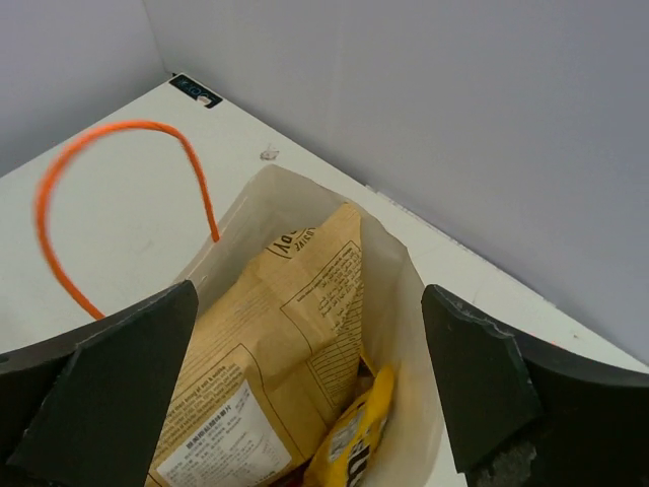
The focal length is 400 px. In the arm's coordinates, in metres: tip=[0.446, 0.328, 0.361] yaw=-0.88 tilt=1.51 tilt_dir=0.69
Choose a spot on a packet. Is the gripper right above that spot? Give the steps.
Packet: pixel (267, 379)
Going straight down, the gripper lands at: (304, 395)
Offset right in the image ≈ -0.022 m
Offset up in the image ≈ 0.000 m
Image right, in the arm's axes = (cos(yaw), sin(yaw)) = (cos(-0.88), sin(-0.88)) = (0.637, -0.771)
Image up, in the arm's axes = (-sin(yaw), cos(yaw)) = (0.771, 0.637)
Move = offset right * image right + offset up * image up = -0.022 * (0.637, -0.771) + 0.000 * (0.771, 0.637) = (-0.014, 0.017) m
Goal = tip + move = (0.446, 0.328) + (-0.014, 0.017) = (0.432, 0.345) m
Length of the move = sqrt((-0.014)^2 + 0.017^2) = 0.022 m
Lined up (within 0.02 m)? 0.022 >= 0.02, so no
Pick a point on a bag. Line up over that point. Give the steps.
Bag: pixel (280, 202)
Going straight down, the gripper lands at: (304, 395)
Offset right in the image ≈ -0.022 m
Offset up in the image ≈ 0.115 m
Image right, in the arm's axes = (cos(yaw), sin(yaw)) = (cos(-0.88), sin(-0.88)) = (0.637, -0.771)
Image up, in the arm's axes = (-sin(yaw), cos(yaw)) = (0.771, 0.637)
Move = offset right * image right + offset up * image up = -0.022 * (0.637, -0.771) + 0.115 * (0.771, 0.637) = (0.075, 0.090) m
Goal = tip + move = (0.446, 0.328) + (0.075, 0.090) = (0.521, 0.418) m
Length of the move = sqrt(0.075^2 + 0.090^2) = 0.117 m
Already lined up (within 0.02 m)? 0.117 >= 0.02, so no
